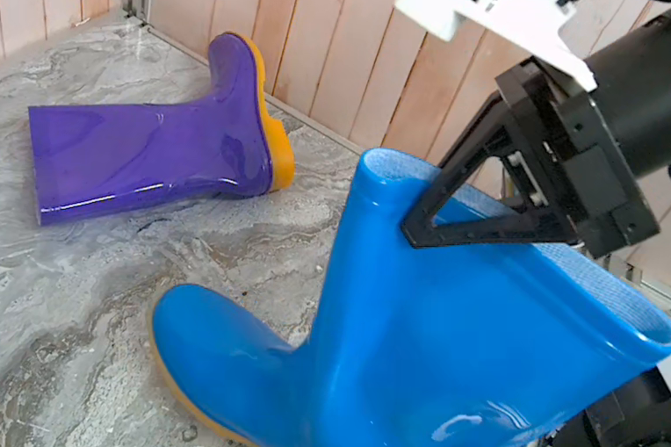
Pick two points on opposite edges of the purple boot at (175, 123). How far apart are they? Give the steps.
True size ≈ 25.0 cm
Edge pixels: (32, 145), (266, 110)
Apparent size = sqrt((266 - 32)^2 + (145 - 110)^2) = 237 px
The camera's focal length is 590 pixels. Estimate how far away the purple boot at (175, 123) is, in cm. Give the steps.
Depth = focal length * true size / apparent size = 590 * 25.0 / 237 = 62.2 cm
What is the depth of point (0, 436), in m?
0.441
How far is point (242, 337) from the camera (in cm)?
46.5
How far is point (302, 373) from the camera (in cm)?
38.5
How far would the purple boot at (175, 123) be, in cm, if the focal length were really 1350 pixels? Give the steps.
Depth = focal length * true size / apparent size = 1350 * 25.0 / 237 = 142.4 cm
